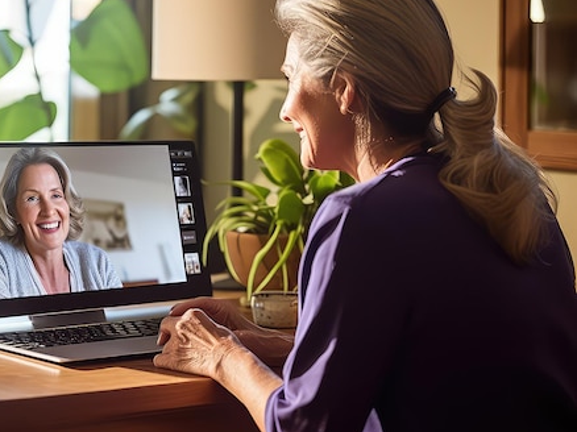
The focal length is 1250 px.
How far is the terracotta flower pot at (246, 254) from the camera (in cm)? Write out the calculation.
Edge pixels: (227, 256), (301, 256)
Physical size: about 14.8 cm
Size in the image = 301 - 227 = 74 px
Depth = focal length * physical size / size in the image = 1250 * 14.8 / 74 = 250.0 cm
